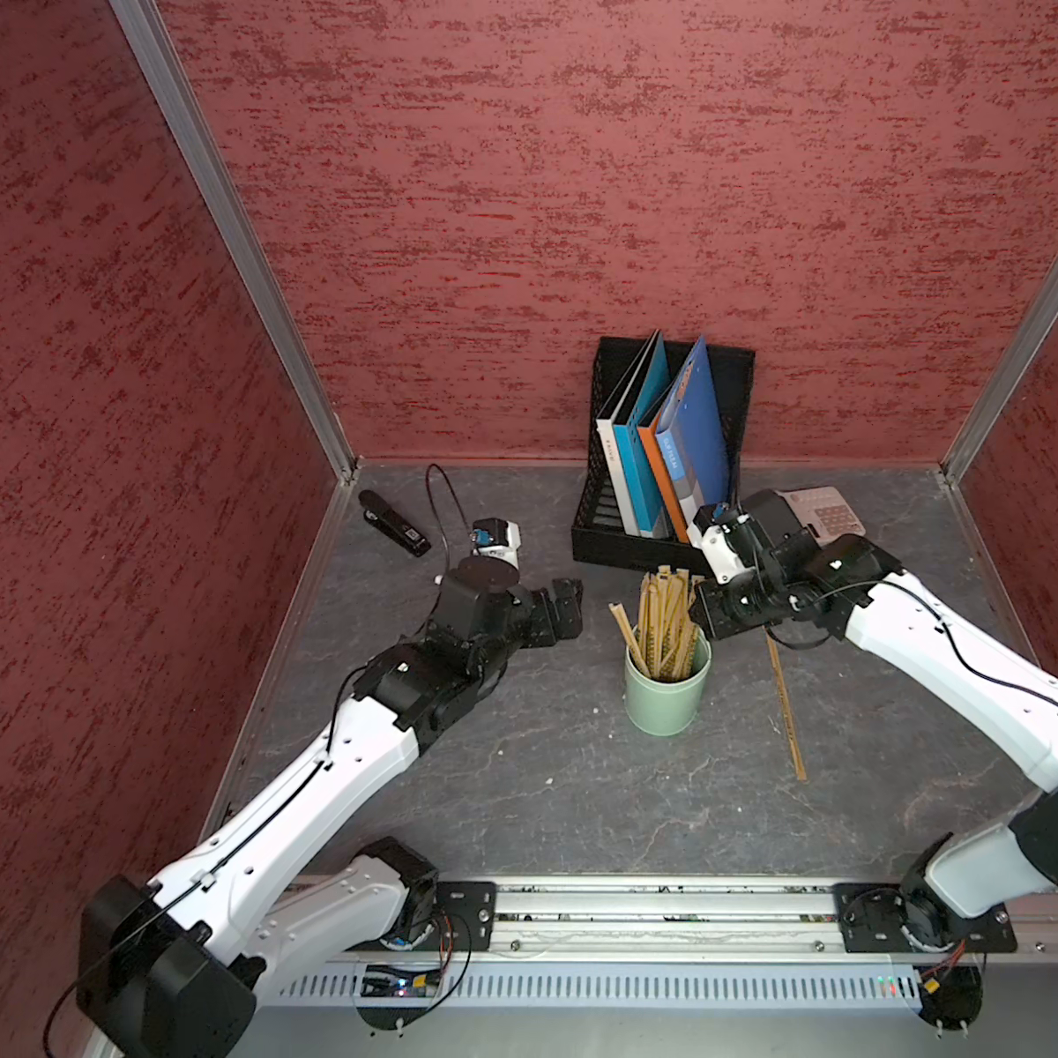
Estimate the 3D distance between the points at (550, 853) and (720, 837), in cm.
21.7
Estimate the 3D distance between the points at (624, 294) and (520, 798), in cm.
74.1
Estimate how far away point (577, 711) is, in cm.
92.2
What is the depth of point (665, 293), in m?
0.977
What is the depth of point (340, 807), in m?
0.473
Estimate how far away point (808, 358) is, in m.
1.071
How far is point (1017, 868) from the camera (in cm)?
53.3
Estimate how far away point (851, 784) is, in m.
0.862
